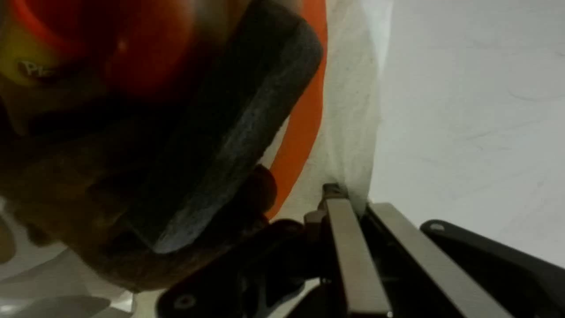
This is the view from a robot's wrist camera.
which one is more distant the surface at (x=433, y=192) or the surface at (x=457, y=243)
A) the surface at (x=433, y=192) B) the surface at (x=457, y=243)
A
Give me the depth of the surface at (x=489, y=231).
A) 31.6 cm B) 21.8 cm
B
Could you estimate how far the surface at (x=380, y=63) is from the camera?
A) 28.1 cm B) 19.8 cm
B
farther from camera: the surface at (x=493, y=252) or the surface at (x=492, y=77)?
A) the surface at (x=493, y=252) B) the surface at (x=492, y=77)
B
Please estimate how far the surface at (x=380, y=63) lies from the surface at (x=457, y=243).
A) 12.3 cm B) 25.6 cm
A
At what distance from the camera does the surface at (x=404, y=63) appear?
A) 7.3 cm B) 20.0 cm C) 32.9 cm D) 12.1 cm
B
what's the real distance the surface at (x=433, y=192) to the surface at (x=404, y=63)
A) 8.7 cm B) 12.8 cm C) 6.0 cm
A
